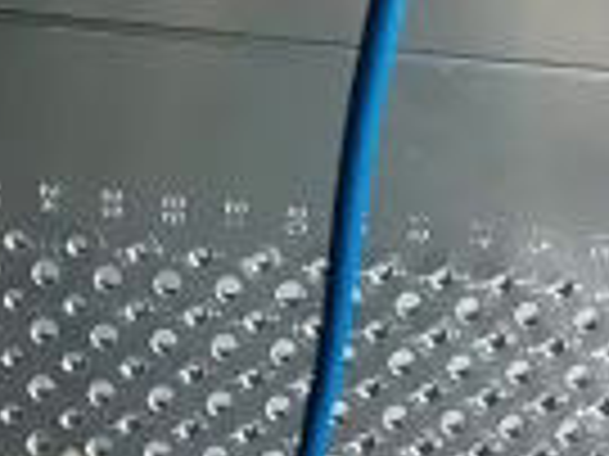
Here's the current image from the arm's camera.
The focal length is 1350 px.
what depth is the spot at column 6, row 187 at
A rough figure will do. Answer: Looks like 0.44 metres.
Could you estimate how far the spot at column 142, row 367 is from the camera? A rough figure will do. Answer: Depth: 0.45 metres.
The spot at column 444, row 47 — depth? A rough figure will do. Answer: Approximately 0.43 metres.
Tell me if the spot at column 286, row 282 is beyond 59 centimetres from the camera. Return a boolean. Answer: false
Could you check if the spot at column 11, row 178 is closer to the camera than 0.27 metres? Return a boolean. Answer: false
